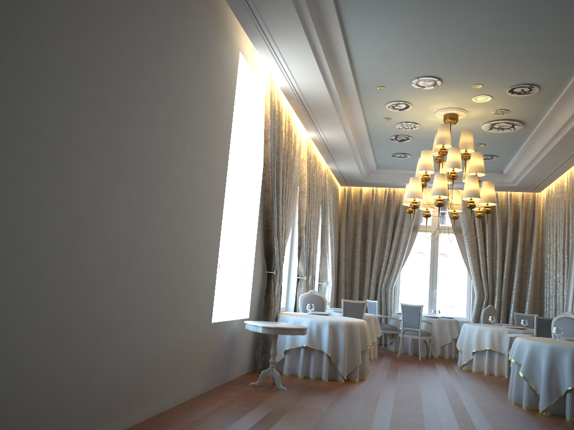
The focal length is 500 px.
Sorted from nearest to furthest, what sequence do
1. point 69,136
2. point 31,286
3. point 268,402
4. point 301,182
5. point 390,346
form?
point 31,286, point 69,136, point 268,402, point 301,182, point 390,346

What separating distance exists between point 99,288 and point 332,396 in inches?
134

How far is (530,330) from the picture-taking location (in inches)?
351

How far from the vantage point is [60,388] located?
3226 millimetres

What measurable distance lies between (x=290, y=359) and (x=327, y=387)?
0.79 m

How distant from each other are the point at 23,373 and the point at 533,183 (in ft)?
37.1

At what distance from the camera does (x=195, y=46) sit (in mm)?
4911

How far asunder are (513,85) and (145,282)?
5.74 metres

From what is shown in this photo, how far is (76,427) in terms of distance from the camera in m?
3.40

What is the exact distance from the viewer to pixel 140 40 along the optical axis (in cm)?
395

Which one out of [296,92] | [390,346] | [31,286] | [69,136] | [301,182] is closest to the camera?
[31,286]

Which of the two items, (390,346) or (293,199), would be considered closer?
(293,199)

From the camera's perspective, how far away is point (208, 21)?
5.19 meters

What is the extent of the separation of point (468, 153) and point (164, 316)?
225 inches

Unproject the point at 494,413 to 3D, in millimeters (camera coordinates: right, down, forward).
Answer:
(2388, 2291, 5730)

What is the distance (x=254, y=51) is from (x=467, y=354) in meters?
6.63

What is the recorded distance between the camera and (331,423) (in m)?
4.70

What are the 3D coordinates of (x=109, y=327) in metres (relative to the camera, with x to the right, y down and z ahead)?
(-1.33, 0.85, 3.72)

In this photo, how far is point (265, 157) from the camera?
7222mm

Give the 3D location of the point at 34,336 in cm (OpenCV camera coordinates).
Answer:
(-151, 73, 298)

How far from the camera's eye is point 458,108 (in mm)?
8010

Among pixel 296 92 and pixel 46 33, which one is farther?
pixel 296 92
